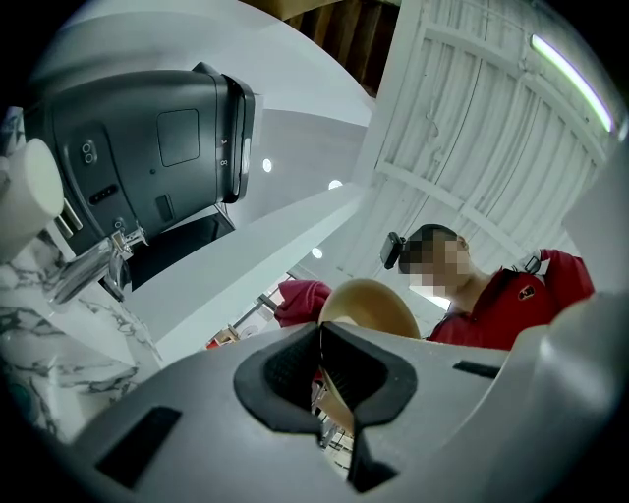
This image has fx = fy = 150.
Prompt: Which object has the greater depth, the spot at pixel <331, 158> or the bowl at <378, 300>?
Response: spot at pixel <331, 158>

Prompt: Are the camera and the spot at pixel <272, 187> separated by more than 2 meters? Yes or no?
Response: Yes

